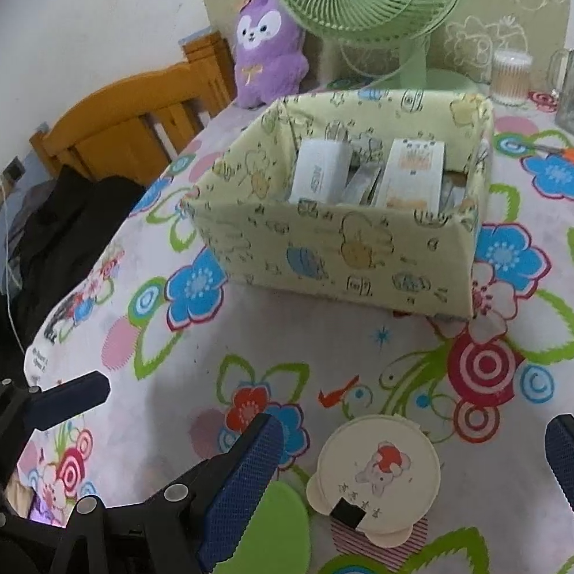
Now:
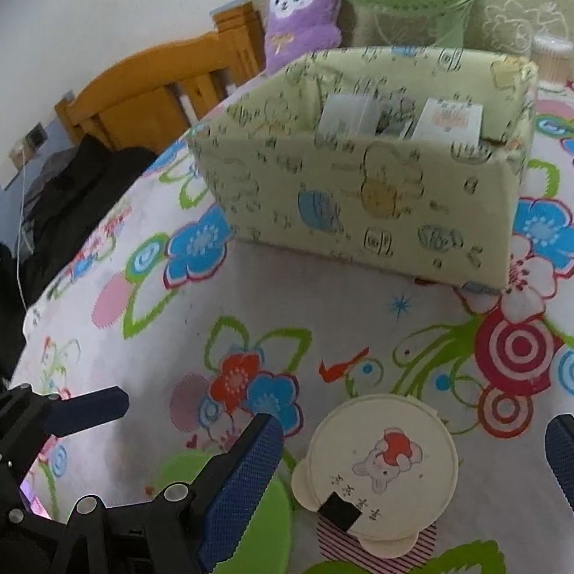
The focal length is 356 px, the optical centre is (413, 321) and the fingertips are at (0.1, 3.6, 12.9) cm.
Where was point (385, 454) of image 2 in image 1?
[380, 463]
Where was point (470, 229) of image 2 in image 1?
[435, 275]
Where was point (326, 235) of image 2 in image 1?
[313, 281]
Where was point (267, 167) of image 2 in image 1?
[257, 229]
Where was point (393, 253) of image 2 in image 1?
[373, 294]
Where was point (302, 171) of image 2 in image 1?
[289, 233]
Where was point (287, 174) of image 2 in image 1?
[276, 235]
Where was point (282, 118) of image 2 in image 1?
[262, 167]
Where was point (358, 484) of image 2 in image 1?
[360, 489]
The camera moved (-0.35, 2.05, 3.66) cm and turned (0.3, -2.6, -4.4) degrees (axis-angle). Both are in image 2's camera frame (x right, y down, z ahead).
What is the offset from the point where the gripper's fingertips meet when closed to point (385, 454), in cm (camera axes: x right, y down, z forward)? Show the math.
Same point in image 1: (380, 463)
Lens distortion: small
Corrected for the turn = (380, 463) rotated by (-0.3, 2.6, 4.4) degrees = (385, 462)
Shift in y = 462 - 454 = 8 px, too small to triangulate
Depth ≈ 16.3 cm
Right of the camera ≈ -1.4 cm
Down from the camera ≈ 6.4 cm
Offset = (right, down, depth) - fingertips = (-1.4, 6.4, 16.3) - (0.1, 3.6, 12.9) = (-1.5, 2.8, 3.4) cm
Between the fingers? no
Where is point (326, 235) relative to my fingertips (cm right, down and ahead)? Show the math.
Same point in image 1: (313, 281)
Lens distortion: small
Corrected for the turn = (313, 281) rotated by (-0.3, 2.6, 4.4) degrees = (333, 276)
Shift in y = 276 - 235 = 41 px
Pixels from centre = 276 - 321 = -45 px
Depth = (focal length · move down - pixels from centre · move ahead) / shift = (356 · 2.05 - (-45) · 3.66) / 41 = (729.8 - (-164.7)) / 41 = 894.5 / 41 = 21.8 cm
Right of the camera ≈ -5.6 cm
Down from the camera ≈ -5.4 cm
Offset = (right, down, depth) - fingertips = (-5.6, -5.4, 21.8) - (0.1, 3.6, 12.9) = (-5.7, -9.0, 8.9) cm
Between the fingers? no
